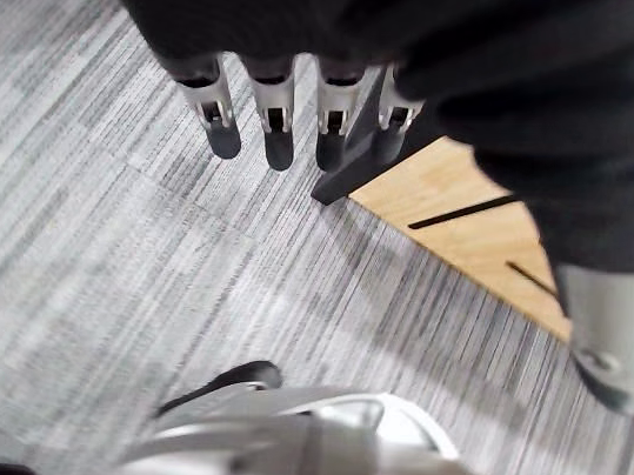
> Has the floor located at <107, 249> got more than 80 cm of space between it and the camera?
no
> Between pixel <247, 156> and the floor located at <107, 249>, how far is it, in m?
0.242 m
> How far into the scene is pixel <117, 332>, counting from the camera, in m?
0.473 m
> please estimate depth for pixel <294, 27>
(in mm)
65 mm
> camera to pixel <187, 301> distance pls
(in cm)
50.3 cm
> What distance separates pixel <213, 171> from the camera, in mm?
547 mm
